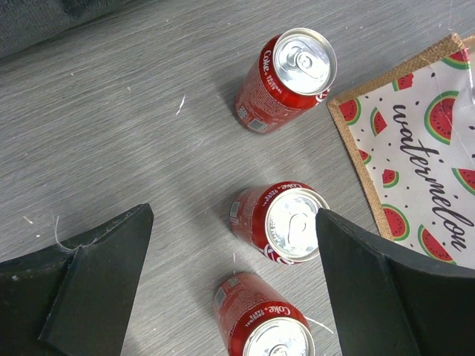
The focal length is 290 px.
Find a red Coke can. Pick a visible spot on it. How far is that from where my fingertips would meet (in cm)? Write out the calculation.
Where the fingertips would meet: pixel (233, 212), depth ≈ 14.9 cm
Red Coke can: pixel (272, 216), depth ≈ 20.9 cm
Ahead = object depth - fingertip depth = 20.9 - 14.9 = 6.0 cm
Right of the fingertips ≈ 2.8 cm
Down from the fingertips ≈ 1.0 cm
Straight-line distance = √(ahead² + right² + down²) = √(6.0² + 2.8² + 1.0²) = 6.7 cm
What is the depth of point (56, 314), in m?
0.072
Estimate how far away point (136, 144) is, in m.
0.300
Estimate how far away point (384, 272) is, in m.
0.081
